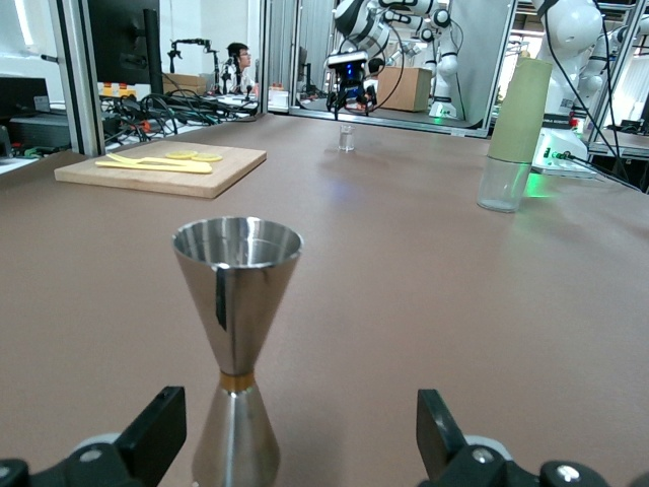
- Looking at the picture, would you say the cup near [503, 182] is left or right of the wooden cutting board near [239, 161]?
- right
- Keeping the metal jigger near [230, 289] where it is, which way must the cup near [503, 182] be moved to reach it, right or left?
- left
- The metal jigger near [230, 289] is the goal; which way does the wooden cutting board near [239, 161] move relative to the camera: farther or closer?
- closer
- In the image, is the cup near [503, 182] up or down from the metal jigger near [230, 289]?
- up
